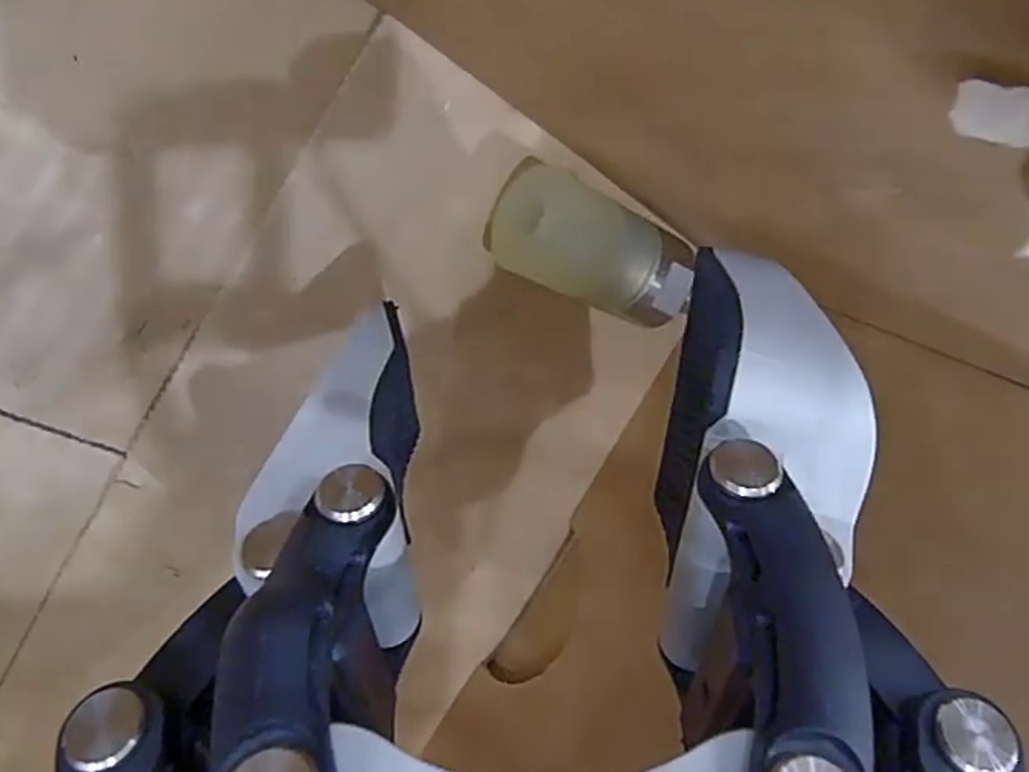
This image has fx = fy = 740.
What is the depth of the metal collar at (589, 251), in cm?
16.4
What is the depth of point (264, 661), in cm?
7.0
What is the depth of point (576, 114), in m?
0.150
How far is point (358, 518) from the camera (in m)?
0.085
